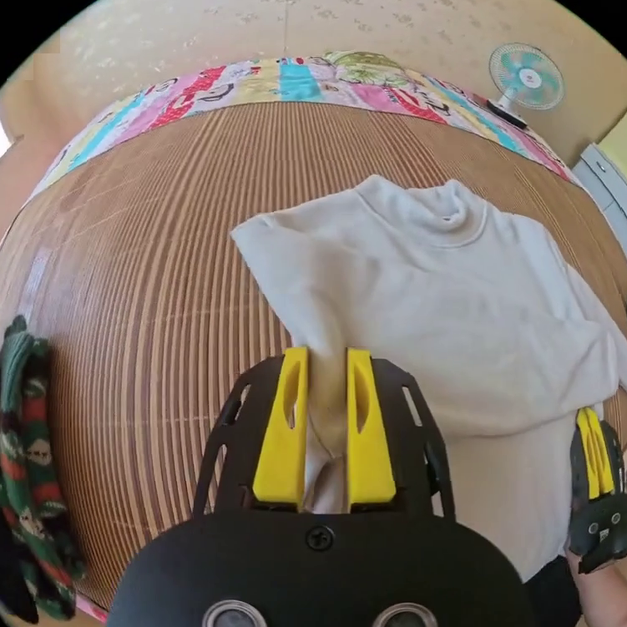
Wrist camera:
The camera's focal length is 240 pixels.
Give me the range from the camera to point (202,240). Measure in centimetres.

23.9 centimetres

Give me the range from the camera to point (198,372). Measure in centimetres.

17.9 centimetres

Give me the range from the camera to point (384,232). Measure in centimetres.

23.1 centimetres

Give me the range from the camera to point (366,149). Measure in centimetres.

33.9 centimetres

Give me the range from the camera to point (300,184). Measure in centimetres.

28.2 centimetres

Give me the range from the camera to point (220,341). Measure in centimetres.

19.0 centimetres

